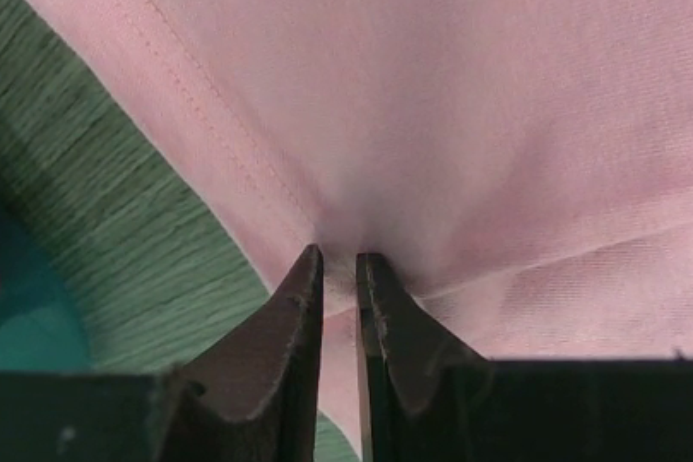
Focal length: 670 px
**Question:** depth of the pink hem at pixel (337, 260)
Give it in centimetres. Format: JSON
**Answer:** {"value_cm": 15.9}

